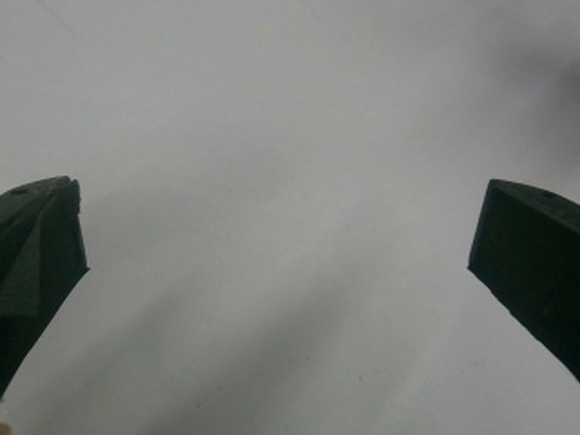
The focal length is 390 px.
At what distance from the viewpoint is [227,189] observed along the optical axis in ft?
0.492

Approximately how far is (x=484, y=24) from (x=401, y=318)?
0.247 metres

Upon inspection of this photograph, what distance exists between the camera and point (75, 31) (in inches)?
6.59

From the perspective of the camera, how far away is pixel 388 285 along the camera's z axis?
15.0 cm

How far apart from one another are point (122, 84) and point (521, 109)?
22.3cm

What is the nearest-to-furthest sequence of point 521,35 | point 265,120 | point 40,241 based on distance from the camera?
point 40,241, point 265,120, point 521,35

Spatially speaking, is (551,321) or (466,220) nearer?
(551,321)

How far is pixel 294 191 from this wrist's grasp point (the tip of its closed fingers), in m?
0.052

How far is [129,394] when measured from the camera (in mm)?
105

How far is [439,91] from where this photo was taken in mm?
229

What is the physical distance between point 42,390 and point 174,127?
103mm

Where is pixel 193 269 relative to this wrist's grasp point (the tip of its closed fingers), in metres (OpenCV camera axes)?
(-0.028, 0.022, 0.022)

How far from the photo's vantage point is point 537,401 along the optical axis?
145 mm

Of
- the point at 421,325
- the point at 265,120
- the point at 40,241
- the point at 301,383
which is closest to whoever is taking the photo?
the point at 40,241

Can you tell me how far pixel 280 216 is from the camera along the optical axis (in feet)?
0.495

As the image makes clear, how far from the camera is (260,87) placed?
0.605ft

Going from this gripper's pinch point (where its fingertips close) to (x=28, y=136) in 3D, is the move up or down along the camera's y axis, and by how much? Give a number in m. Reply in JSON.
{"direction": "up", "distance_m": 0.025}

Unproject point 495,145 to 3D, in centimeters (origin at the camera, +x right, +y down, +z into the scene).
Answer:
(10.8, -3.8, 21.7)

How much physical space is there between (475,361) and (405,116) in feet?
0.393

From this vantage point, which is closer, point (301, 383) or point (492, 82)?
point (301, 383)

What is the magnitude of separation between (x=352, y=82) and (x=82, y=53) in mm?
130

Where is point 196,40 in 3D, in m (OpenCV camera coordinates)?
(-0.046, -0.086, 0.188)

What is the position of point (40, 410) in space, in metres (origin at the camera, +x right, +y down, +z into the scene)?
(-0.065, 0.050, 0.097)

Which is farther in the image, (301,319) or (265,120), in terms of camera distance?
(265,120)

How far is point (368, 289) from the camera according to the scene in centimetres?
14.7

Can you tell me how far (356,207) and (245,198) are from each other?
46 millimetres

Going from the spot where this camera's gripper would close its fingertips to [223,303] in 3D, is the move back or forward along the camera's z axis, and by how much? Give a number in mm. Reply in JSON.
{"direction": "forward", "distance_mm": 19}
